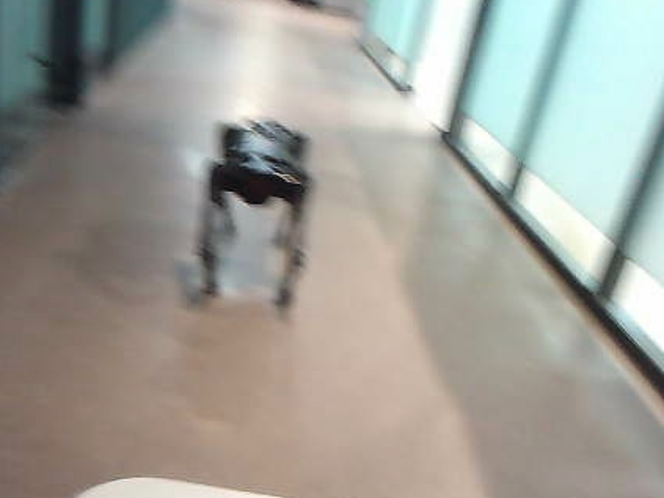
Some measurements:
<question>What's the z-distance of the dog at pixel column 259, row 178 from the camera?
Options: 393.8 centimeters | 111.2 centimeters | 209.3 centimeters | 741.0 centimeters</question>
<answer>209.3 centimeters</answer>
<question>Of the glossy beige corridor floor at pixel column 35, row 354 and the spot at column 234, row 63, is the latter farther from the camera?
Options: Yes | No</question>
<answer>Yes</answer>
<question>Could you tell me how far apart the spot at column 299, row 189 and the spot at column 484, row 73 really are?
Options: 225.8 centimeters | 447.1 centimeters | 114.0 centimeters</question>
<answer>225.8 centimeters</answer>
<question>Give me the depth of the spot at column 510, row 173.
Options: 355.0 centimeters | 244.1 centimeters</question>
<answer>355.0 centimeters</answer>
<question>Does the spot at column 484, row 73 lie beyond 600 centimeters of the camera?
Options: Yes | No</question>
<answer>No</answer>
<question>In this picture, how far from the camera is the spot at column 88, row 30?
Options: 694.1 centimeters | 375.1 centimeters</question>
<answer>375.1 centimeters</answer>
